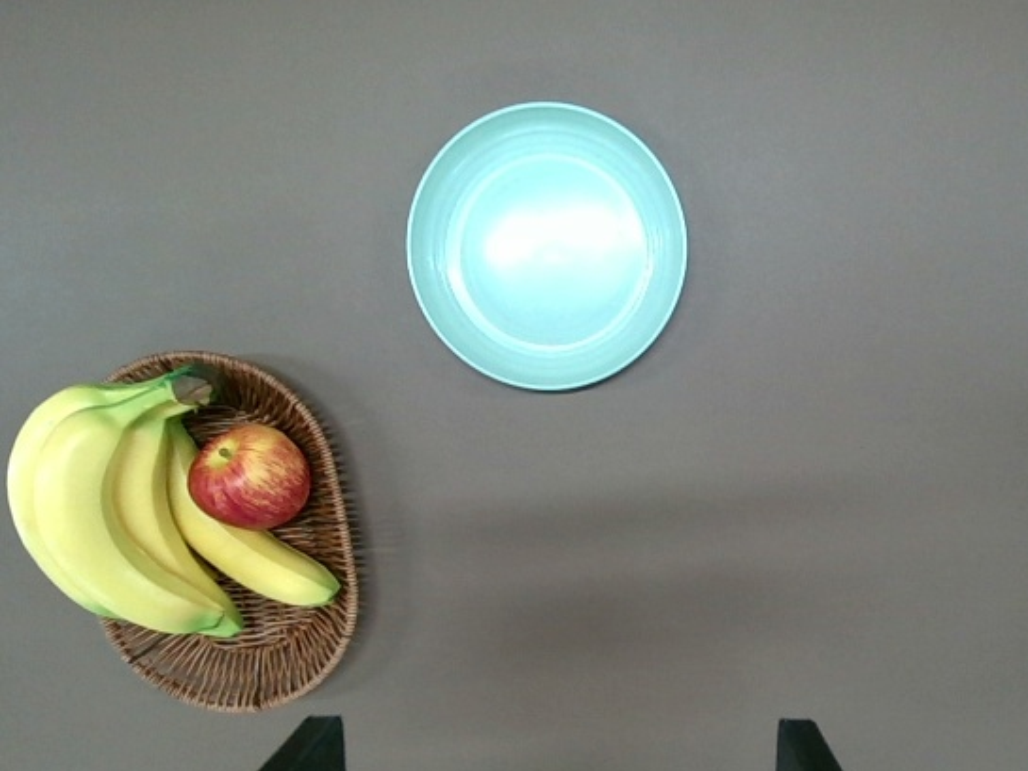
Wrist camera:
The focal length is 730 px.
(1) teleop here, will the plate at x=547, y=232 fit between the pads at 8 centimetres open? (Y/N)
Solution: N.
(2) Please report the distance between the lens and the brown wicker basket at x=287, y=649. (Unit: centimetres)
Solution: Close to 57.9 centimetres.
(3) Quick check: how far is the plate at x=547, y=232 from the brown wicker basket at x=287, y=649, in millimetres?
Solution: Just about 384 millimetres.
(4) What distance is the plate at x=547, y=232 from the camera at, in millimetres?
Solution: Close to 532 millimetres.
